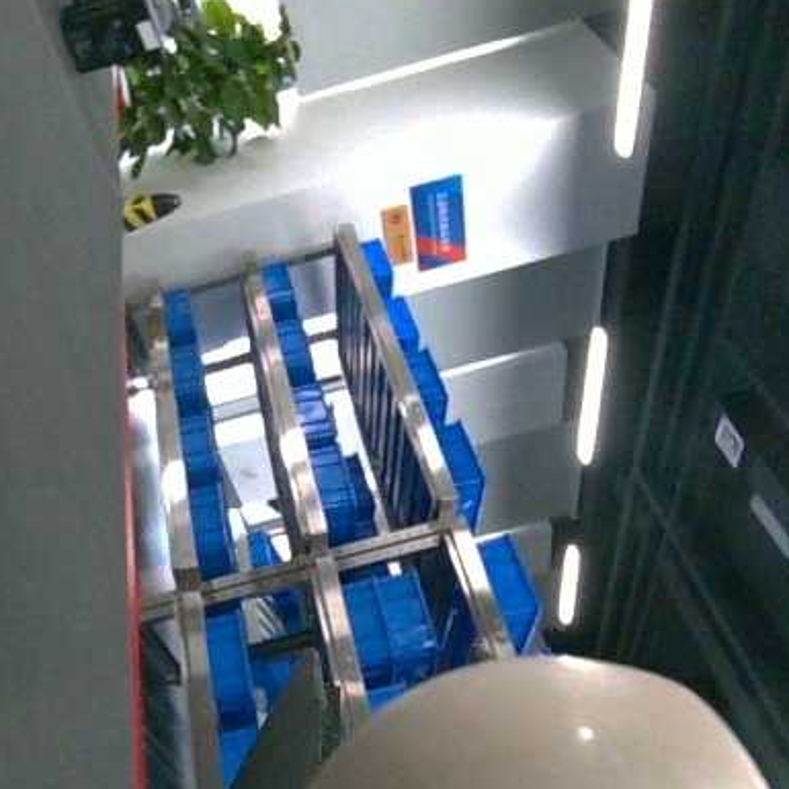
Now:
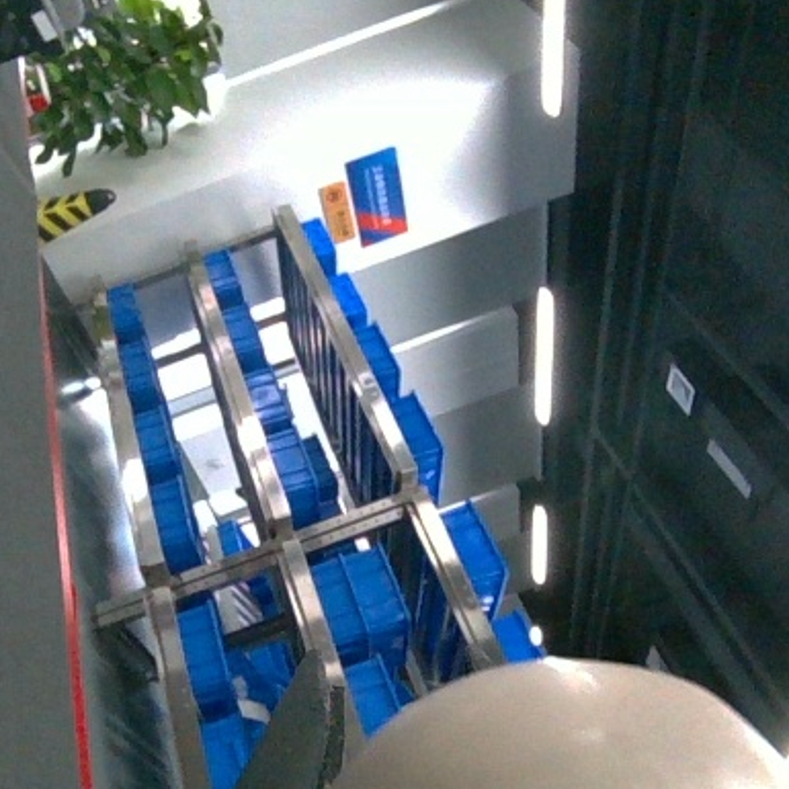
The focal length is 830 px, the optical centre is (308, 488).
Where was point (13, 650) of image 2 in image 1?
[84, 647]
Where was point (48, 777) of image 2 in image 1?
[108, 777]
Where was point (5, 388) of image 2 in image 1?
[88, 386]
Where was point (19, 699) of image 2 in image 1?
[88, 697]
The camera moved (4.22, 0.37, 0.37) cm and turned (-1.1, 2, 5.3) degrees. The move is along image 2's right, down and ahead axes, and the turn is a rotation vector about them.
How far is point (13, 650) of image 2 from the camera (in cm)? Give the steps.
Match in image 1: (84, 647)
Lens distortion: small
Without the rotation = (84, 647) rotated by (1.1, -2, -5.3) degrees = (69, 653)
Disparity in x = 69 - 13 = 56 px
Pixels from centre = 69 - 308 = -239 px
Depth = (focal length × move right - pixels from centre × move ahead) / disparity = (830 × 4.22 - (-239) × 0.37) / 56 = (3502.6 - (-88.43)) / 56 = 3591.03 / 56 = 64.1 cm
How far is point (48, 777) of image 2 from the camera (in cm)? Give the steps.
Match in image 1: (108, 777)
Lens distortion: small
Without the rotation = (108, 777) rotated by (1.1, -2, -5.3) degrees = (106, 780)
Disparity in x = 106 - 48 = 58 px
Pixels from centre = 106 - 308 = -202 px
Depth = (focal length × move right - pixels from centre × move ahead) / disparity = (830 × 4.22 - (-202) × 0.37) / 58 = (3502.6 - (-74.74)) / 58 = 3577.34 / 58 = 61.7 cm
